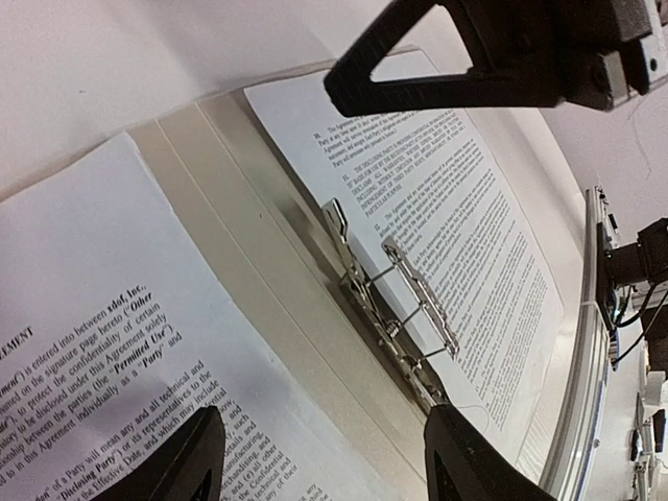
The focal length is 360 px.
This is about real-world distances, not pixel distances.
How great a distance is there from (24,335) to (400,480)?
0.175 meters

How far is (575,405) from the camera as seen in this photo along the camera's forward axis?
285 millimetres

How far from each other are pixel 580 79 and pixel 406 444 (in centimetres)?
17.4

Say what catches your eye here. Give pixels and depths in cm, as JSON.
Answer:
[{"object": "clip", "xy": [421, 287], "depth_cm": 19.3}]

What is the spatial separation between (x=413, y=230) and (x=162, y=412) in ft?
0.525

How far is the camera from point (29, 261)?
9.2cm

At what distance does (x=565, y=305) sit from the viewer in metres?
0.325

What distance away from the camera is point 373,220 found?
184mm

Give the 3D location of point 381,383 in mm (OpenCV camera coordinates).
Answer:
(27, 66, 159)

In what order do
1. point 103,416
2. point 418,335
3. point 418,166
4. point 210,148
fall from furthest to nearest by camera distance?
1. point 418,166
2. point 418,335
3. point 210,148
4. point 103,416

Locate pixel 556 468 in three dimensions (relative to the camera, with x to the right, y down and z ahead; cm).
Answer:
(22.4, 21.5, 24.3)

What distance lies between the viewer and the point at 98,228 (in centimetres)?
10.9

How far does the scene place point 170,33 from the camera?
14.7cm

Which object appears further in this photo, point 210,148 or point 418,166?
point 418,166

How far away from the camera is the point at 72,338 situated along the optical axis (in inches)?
3.71

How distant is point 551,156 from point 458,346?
1.329ft

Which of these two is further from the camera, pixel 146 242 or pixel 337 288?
pixel 337 288

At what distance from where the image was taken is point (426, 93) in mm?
107
